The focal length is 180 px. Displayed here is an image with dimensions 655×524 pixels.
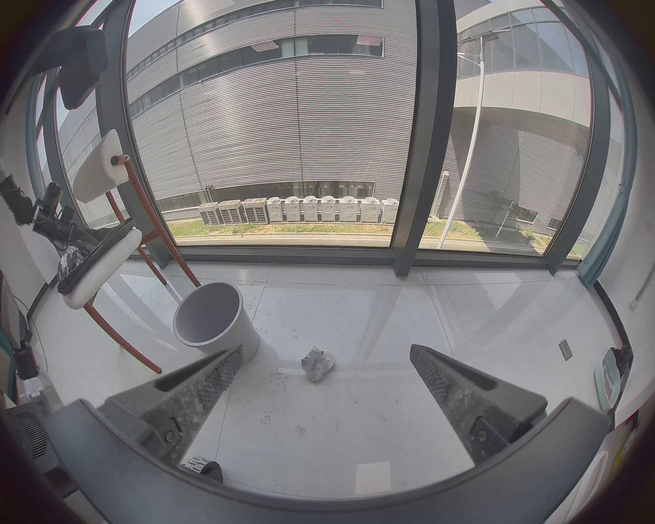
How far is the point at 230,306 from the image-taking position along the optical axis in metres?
0.547

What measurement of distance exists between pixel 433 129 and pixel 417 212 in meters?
0.308

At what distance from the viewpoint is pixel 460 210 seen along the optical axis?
77.9cm

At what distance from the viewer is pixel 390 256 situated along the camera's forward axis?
0.911m

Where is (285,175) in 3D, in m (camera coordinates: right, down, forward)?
(-0.184, -0.390, 0.730)

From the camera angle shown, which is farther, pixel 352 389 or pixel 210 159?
pixel 210 159

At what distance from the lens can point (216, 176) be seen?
72.3cm

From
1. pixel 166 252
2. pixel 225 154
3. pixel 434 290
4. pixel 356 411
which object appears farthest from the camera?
pixel 166 252

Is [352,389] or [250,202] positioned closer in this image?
[352,389]

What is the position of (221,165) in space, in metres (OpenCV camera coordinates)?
(-0.494, -0.453, 0.691)

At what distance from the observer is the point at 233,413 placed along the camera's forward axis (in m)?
0.413

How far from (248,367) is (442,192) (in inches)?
43.95

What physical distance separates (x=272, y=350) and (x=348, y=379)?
288mm

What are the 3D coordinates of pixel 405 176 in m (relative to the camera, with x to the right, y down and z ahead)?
(0.345, -0.379, 0.697)

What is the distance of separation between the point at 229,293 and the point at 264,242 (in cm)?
49.4

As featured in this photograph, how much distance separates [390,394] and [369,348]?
17.6cm

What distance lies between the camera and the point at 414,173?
2.016ft

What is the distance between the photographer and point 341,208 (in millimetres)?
828

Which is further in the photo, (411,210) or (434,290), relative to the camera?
(434,290)

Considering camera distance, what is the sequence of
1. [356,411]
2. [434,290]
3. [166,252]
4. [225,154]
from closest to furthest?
1. [356,411]
2. [225,154]
3. [434,290]
4. [166,252]

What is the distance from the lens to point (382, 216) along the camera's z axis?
83.9 cm

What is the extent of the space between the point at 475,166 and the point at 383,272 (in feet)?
2.332

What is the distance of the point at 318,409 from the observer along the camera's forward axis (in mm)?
443
